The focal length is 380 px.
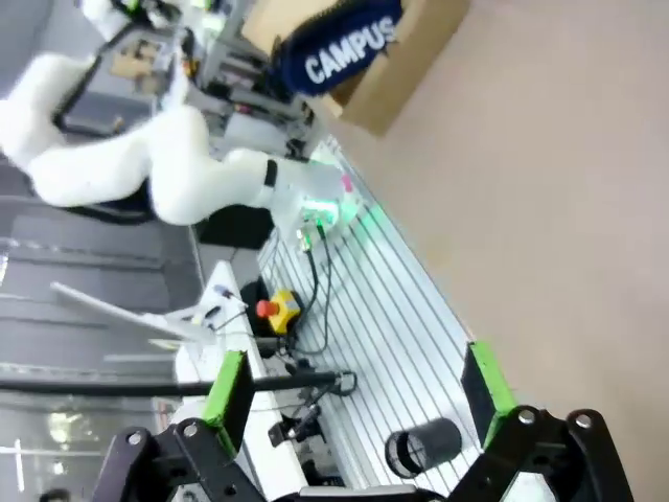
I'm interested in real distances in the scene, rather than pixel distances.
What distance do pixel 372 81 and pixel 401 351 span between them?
45.0cm

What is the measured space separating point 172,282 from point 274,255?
8.881ft

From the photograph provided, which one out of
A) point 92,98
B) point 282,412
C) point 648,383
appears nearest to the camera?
point 648,383

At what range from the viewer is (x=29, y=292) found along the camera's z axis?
241.1 cm

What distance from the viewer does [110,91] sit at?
4.17 metres

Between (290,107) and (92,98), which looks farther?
(92,98)

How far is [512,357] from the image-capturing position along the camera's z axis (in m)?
0.36

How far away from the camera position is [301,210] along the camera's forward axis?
0.78m

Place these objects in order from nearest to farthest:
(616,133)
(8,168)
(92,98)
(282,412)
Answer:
(616,133) < (282,412) < (8,168) < (92,98)

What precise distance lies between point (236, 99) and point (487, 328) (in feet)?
6.71

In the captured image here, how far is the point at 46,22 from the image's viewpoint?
3.46 metres

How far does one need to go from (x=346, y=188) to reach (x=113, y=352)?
2.45 meters

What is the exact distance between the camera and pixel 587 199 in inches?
12.34

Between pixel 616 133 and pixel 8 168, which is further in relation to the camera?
pixel 8 168

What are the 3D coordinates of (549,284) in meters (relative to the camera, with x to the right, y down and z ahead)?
(0.215, 0.026, 0.342)

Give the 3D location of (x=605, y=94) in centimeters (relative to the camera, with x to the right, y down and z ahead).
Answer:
(27.4, -16.5, 29.2)

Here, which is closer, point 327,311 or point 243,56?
point 327,311

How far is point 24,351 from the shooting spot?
1.99m

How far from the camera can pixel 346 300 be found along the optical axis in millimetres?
785

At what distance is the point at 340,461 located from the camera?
2.383 ft

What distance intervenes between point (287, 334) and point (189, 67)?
1.79 metres

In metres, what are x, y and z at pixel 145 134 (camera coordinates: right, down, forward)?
(-0.343, -0.226, 0.614)

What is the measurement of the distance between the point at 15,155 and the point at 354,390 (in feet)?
2.71
